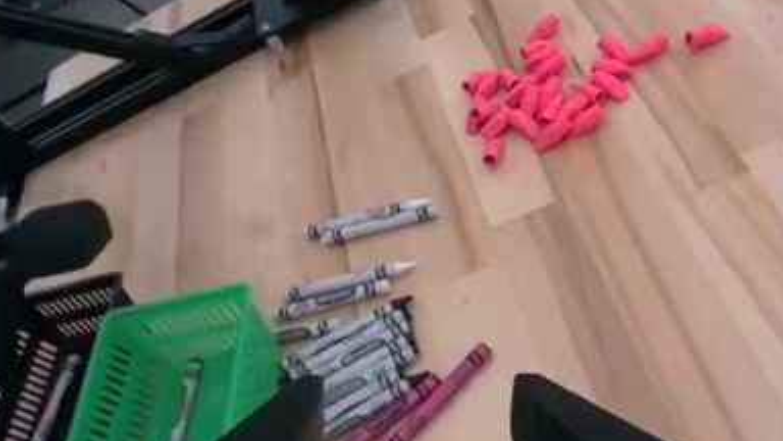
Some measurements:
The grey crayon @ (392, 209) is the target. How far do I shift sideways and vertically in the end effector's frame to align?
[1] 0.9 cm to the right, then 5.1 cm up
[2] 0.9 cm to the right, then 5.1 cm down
2
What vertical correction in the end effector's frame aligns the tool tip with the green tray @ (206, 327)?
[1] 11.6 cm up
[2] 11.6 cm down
2
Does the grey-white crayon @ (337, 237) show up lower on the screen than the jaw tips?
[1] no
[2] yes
1
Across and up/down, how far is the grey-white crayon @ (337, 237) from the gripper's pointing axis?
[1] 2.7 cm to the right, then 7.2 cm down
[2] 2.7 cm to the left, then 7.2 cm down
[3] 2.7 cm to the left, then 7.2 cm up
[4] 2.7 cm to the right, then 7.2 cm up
2
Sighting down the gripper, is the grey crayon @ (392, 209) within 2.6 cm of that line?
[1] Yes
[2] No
2
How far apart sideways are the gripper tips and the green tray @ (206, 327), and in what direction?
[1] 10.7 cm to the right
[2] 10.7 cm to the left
2
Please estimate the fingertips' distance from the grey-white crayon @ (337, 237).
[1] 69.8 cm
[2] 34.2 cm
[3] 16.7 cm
2
